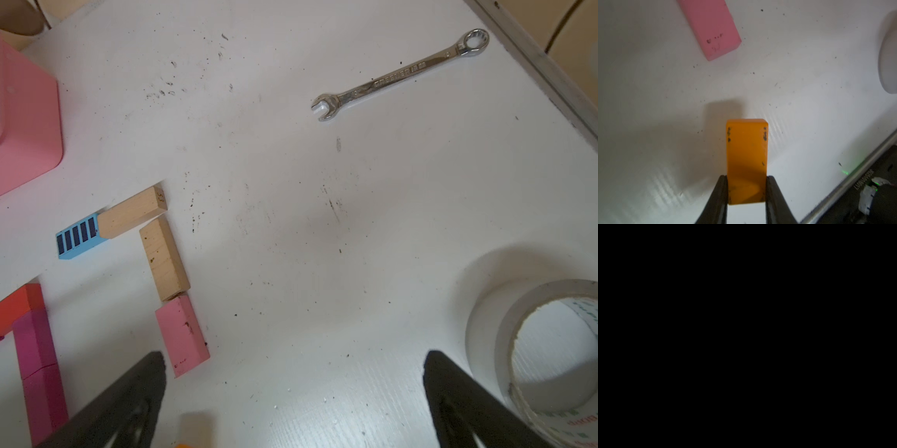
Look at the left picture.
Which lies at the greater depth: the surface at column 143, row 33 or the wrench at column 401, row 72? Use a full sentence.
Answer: In terms of distance to the camera, between the surface at column 143, row 33 and the wrench at column 401, row 72 the larger belongs to the surface at column 143, row 33.
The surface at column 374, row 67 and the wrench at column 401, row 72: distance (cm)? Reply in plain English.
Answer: Straight-line distance, the surface at column 374, row 67 to the wrench at column 401, row 72: 2.8 centimeters.
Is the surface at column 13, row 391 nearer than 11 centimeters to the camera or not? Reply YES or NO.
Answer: NO
